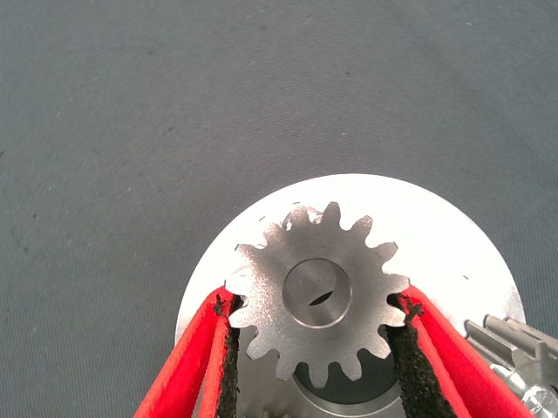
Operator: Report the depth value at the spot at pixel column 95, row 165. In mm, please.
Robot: Relative to the camera, the spot at pixel column 95, row 165 sits at a depth of 134mm.
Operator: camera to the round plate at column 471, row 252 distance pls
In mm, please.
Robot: The distance between the lens and the round plate at column 471, row 252 is 132mm.
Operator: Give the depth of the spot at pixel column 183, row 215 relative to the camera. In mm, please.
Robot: The scene depth at the spot at pixel column 183, row 215 is 135mm.
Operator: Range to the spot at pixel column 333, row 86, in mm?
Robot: The camera is separated from the spot at pixel column 333, row 86 by 137mm.
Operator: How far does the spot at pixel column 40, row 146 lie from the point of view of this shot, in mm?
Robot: In camera coordinates, the spot at pixel column 40, row 146 has a depth of 133mm.
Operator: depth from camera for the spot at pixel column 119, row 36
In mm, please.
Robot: Looking through the camera, the spot at pixel column 119, row 36 is about 134mm away.
